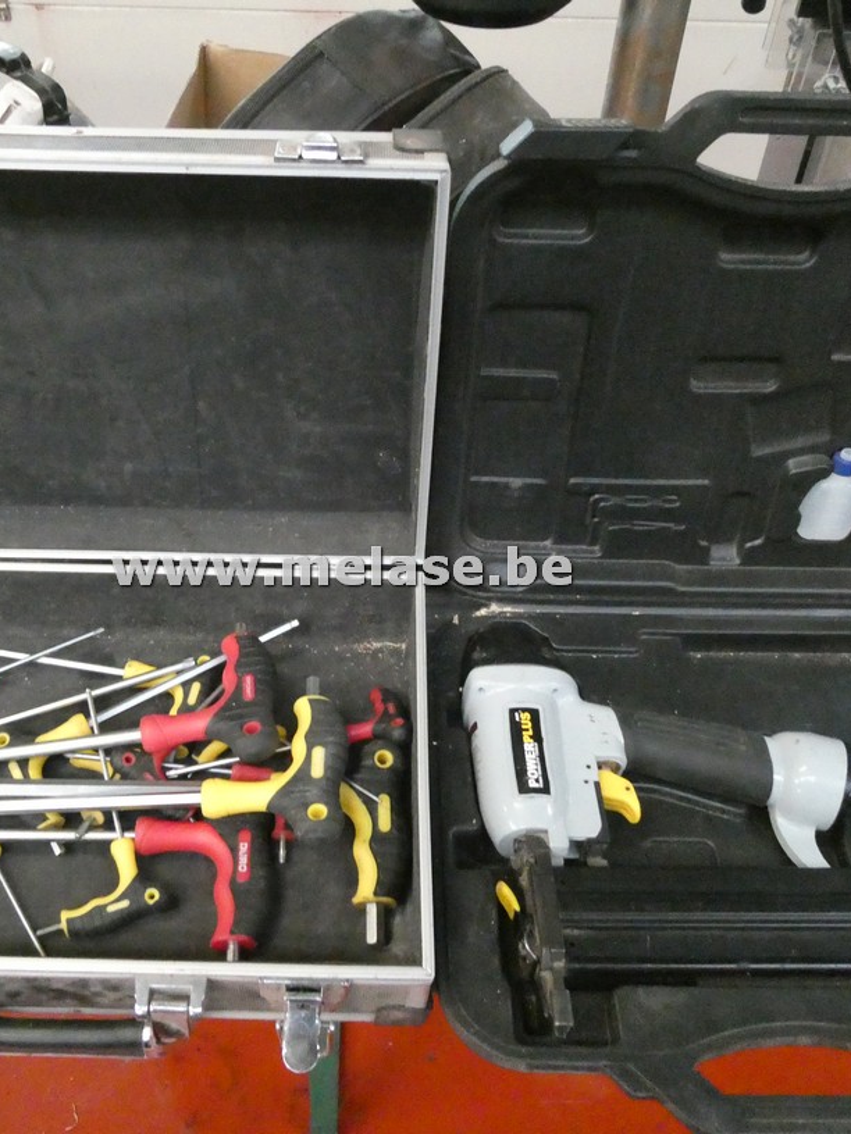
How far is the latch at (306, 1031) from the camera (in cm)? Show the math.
Endpoints: (306, 987), (306, 1074)
Physical size ≈ 4.8 cm
Size in pixels = 1074 − 987 = 87 px
Focal length ≈ 1050 px
Distance from the camera = focal length × physical size / size in pixels = 1050 × 4.8 / 87 = 57.9 cm
